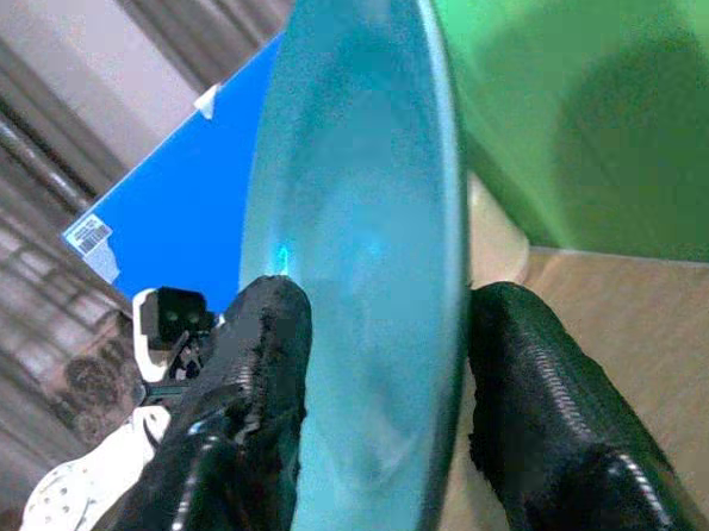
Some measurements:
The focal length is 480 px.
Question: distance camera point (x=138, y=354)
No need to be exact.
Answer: 13 in

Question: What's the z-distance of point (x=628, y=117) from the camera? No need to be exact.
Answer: 10 in

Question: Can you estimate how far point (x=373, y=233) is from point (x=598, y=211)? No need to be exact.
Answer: 10 in

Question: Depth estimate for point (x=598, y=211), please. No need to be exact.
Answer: 14 in

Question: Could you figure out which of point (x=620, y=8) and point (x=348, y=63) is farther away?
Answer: point (x=620, y=8)

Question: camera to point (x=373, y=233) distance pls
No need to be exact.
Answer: 6 in

